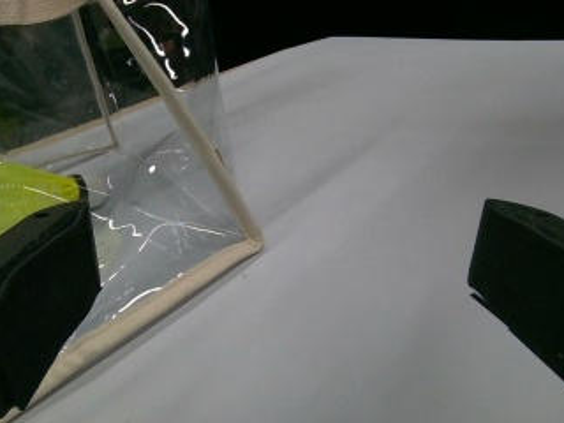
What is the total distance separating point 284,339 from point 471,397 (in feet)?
0.240

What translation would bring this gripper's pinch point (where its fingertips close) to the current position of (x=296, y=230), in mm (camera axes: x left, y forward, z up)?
(-6, 122, -9)

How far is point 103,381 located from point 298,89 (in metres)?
0.389

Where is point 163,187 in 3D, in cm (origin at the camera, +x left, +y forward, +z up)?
(9.4, 29.6, 1.9)

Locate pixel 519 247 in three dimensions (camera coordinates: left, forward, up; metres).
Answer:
(-0.048, 0.080, -0.007)

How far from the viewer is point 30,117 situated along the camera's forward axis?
35.6cm

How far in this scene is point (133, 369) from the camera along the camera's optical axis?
162mm

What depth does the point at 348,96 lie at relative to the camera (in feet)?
1.391

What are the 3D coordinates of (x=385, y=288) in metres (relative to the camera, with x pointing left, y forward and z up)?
(-0.050, 0.189, -0.037)

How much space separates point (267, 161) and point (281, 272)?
0.132m

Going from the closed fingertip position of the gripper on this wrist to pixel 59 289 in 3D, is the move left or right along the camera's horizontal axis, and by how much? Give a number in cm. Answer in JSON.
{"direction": "left", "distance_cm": 4.7}

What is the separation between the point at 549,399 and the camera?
0.458 feet

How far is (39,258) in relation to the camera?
67 millimetres

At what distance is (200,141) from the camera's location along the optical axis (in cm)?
20.3

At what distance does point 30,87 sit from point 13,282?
0.359 m

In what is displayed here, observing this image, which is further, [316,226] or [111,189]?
[111,189]

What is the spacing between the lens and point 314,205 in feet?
0.832

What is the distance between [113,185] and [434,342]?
0.259 metres

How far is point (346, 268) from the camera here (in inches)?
7.95

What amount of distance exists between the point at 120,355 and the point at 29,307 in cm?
11.7

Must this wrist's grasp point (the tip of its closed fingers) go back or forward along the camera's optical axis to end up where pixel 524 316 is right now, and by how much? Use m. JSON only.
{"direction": "back", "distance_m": 0.031}

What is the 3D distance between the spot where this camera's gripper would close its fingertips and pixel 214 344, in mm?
87

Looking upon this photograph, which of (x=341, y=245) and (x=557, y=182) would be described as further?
(x=557, y=182)

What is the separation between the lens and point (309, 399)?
5.72 inches

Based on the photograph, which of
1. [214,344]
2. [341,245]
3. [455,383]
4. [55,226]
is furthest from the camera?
[341,245]

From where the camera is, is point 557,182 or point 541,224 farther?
point 557,182

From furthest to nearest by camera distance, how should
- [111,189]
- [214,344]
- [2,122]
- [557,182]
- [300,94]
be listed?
[300,94], [2,122], [111,189], [557,182], [214,344]
